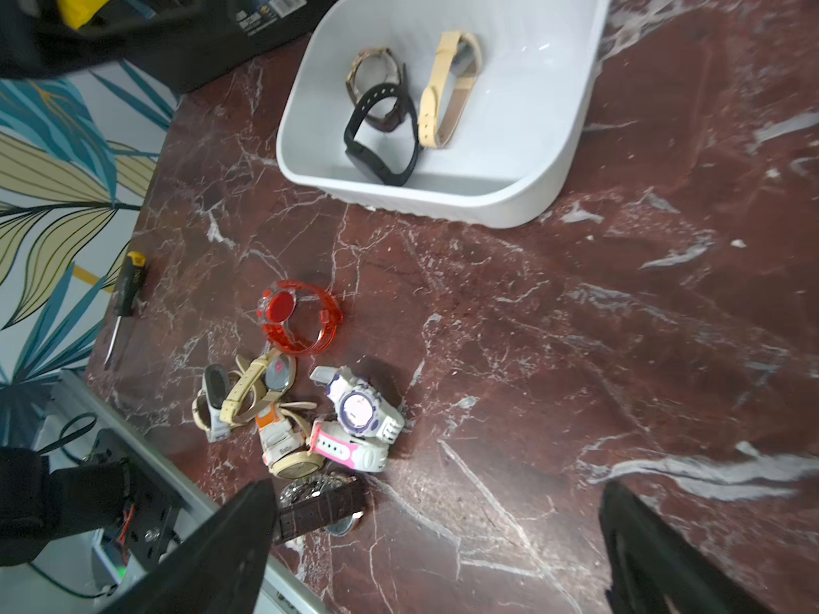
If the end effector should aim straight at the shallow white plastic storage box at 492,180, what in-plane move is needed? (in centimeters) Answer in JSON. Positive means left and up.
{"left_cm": -4.5, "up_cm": 4.7}
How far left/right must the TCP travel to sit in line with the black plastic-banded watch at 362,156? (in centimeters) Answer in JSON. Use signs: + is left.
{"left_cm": 5.6}
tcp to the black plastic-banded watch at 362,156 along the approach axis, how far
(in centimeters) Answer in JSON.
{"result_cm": 23.1}
